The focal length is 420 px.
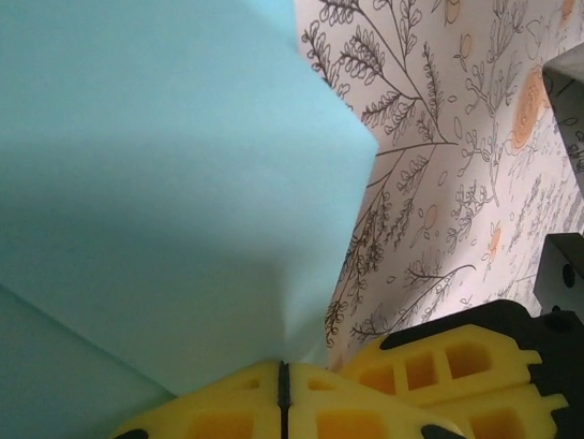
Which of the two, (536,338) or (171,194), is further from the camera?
(536,338)

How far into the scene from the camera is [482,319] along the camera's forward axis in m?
0.11

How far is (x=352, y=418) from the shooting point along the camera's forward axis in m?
0.07

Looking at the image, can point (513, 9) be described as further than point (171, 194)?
Yes

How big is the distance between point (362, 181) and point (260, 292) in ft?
0.13

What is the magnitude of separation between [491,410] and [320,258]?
0.05 metres

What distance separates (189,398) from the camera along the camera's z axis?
0.07 metres

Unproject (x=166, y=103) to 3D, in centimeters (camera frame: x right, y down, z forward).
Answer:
(-1.8, -1.7, 6.0)

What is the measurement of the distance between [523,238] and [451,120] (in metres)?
0.17

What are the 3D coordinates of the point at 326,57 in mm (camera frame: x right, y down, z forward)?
(7, -32, 84)

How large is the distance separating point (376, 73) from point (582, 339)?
0.256 feet

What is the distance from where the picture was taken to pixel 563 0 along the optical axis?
0.20 meters

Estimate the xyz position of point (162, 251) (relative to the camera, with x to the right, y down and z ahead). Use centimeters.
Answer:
(-2.1, 0.5, 6.5)

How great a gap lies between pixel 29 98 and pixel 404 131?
0.305 feet

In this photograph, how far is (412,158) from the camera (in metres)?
0.12

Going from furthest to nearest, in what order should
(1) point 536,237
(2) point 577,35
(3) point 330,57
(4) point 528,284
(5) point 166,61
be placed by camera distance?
1. (4) point 528,284
2. (1) point 536,237
3. (2) point 577,35
4. (3) point 330,57
5. (5) point 166,61

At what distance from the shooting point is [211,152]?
0.221 feet

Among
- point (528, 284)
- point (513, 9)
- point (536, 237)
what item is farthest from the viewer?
point (528, 284)

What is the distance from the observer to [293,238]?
0.09m

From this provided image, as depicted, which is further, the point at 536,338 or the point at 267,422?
the point at 536,338

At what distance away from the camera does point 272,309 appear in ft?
0.29

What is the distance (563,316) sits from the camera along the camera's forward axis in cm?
10.5
